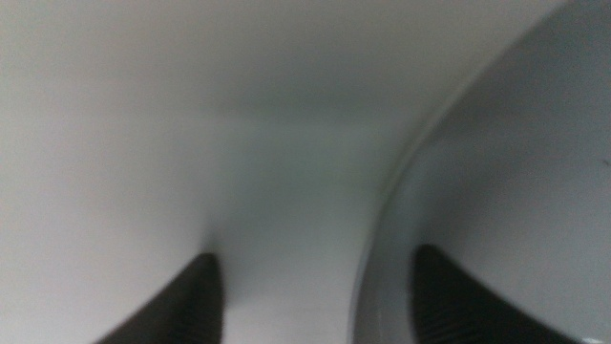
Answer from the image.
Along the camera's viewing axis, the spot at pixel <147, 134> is eleven centimetres out.
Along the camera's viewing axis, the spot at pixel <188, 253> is twelve centimetres out.
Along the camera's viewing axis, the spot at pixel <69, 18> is ten centimetres out.
